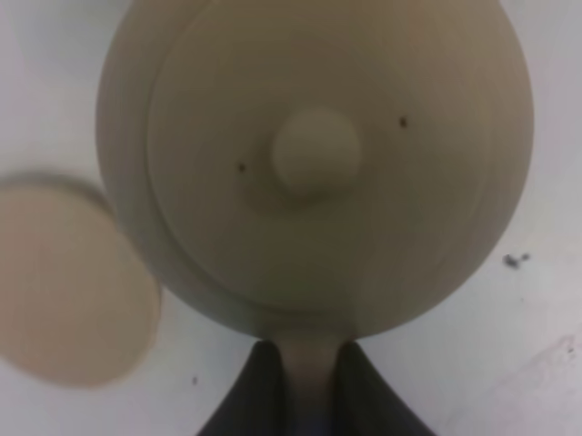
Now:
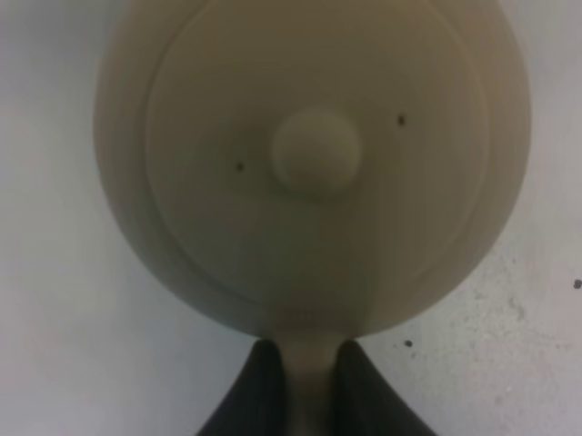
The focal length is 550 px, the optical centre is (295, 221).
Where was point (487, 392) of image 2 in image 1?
hidden
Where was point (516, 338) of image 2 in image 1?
hidden
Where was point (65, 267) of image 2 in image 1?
[4, 398]
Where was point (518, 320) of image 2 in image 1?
hidden
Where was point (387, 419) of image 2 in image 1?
on the gripper
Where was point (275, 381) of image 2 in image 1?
on the gripper
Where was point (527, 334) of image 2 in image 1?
hidden
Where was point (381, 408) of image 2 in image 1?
on the gripper
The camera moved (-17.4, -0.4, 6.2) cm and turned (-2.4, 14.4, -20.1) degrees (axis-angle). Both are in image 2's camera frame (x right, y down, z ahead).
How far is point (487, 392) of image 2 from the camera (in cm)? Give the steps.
Same point in image 1: hidden, so can't triangulate
Estimated depth ~ 19.3 cm
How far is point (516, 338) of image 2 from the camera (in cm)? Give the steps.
Same point in image 1: hidden, so can't triangulate
Estimated depth ~ 18.7 cm
